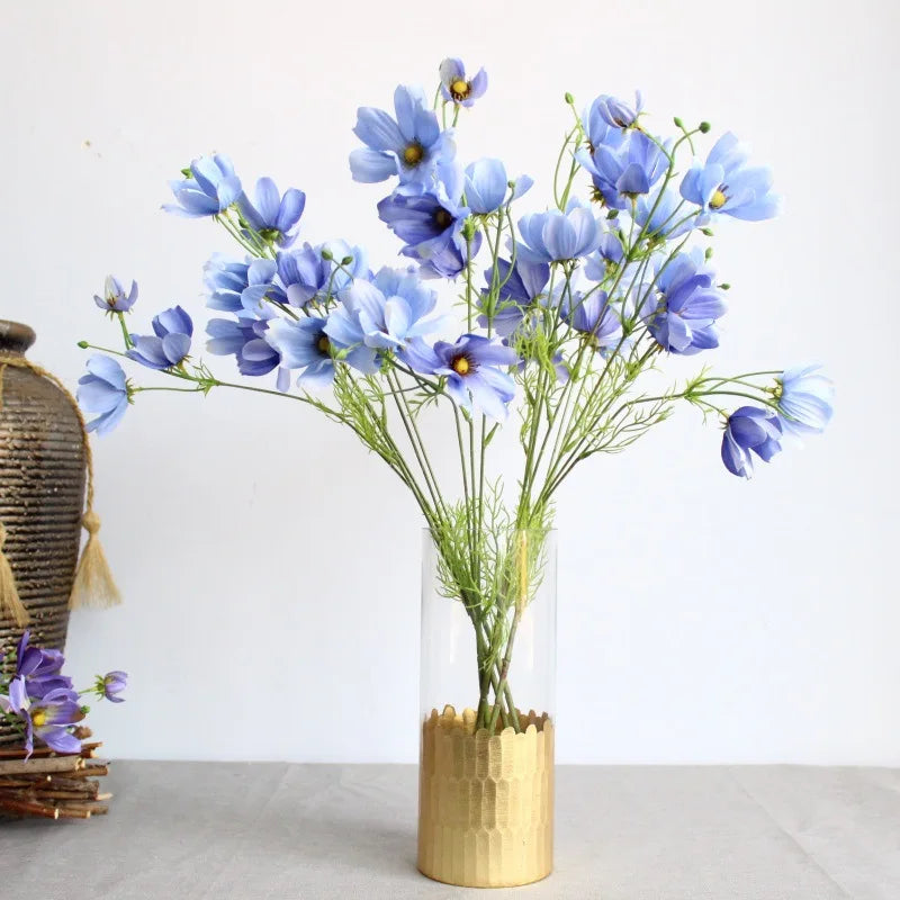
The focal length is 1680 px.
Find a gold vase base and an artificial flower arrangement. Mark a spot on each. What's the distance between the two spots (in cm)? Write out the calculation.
Gold vase base: pixel (486, 801), depth ≈ 120.6 cm
Artificial flower arrangement: pixel (495, 340), depth ≈ 116.0 cm
Difference in the image plane ≈ 32.8 cm
Depth difference = 120.6 - 116.0 = 4.6 cm
Distance = √(difference in the image plane² + depth difference²) = √(32.8² + 4.6²) = 33.1 cm
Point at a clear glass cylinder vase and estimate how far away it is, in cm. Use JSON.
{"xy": [486, 708], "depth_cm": 121.9}
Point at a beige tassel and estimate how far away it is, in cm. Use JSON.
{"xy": [93, 572], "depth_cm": 144.0}
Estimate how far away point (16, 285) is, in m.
1.56
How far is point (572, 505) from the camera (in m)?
1.55
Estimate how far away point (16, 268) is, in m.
1.56
